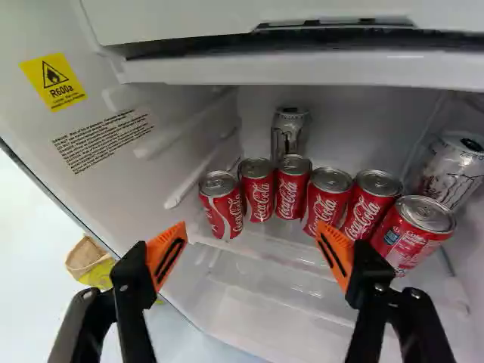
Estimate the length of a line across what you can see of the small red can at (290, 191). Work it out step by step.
True size ~ 10.8 cm
Opposite edges: (286, 218), (296, 155)
Size in the image = sqrt((296 - 286)**2 + (218 - 155)**2) = 64 px
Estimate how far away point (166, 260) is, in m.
0.149
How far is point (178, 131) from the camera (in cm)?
24.8
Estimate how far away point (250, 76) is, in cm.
12.8
